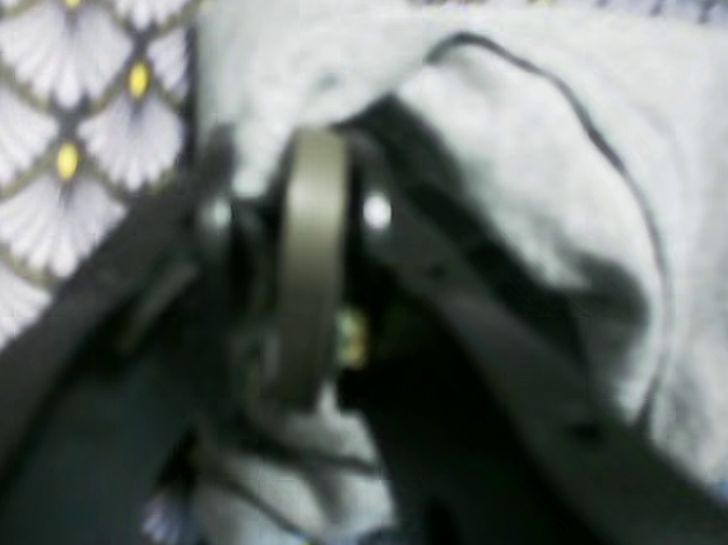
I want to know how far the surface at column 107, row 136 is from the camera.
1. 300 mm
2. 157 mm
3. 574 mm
2. 157 mm
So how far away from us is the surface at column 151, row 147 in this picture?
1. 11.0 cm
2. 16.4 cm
2. 16.4 cm
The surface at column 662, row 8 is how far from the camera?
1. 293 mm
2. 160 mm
1. 293 mm
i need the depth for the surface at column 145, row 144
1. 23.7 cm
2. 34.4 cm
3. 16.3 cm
3. 16.3 cm
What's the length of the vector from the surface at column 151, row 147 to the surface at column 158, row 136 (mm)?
3 mm
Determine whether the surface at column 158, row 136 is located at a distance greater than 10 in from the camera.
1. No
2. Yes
1. No
